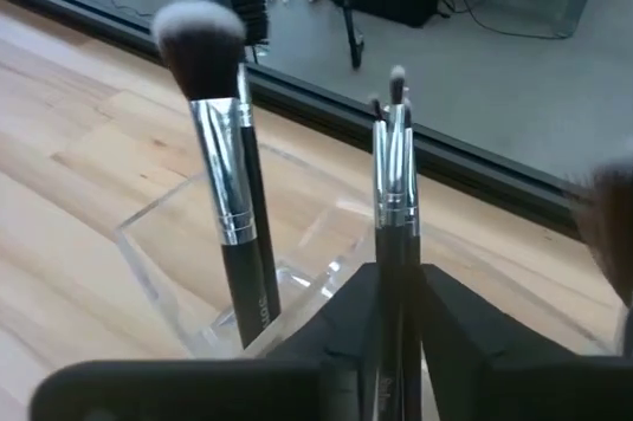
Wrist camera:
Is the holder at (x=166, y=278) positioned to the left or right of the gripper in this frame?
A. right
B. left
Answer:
B
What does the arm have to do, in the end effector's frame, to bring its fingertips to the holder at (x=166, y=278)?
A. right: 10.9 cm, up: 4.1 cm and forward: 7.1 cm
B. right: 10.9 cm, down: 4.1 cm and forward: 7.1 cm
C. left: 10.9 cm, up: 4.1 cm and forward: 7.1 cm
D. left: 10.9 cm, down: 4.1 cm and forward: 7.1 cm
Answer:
D
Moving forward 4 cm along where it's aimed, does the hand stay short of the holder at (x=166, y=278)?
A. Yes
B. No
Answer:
A
